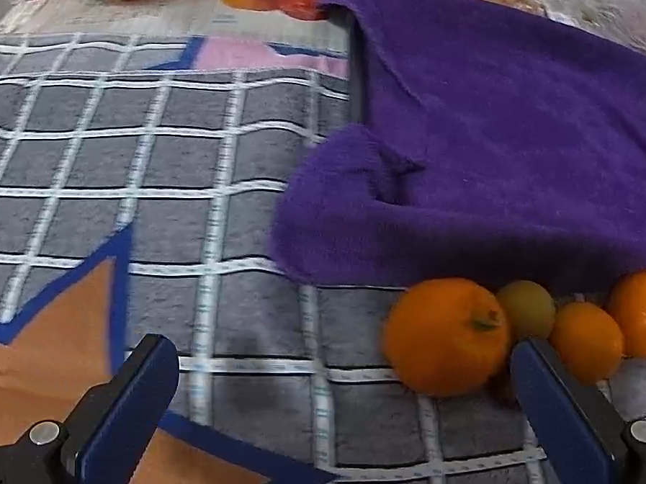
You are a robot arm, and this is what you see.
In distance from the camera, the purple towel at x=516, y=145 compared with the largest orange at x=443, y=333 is farther.
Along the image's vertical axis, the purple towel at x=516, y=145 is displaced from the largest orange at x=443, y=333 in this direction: up.
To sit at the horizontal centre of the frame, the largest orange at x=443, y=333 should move left.
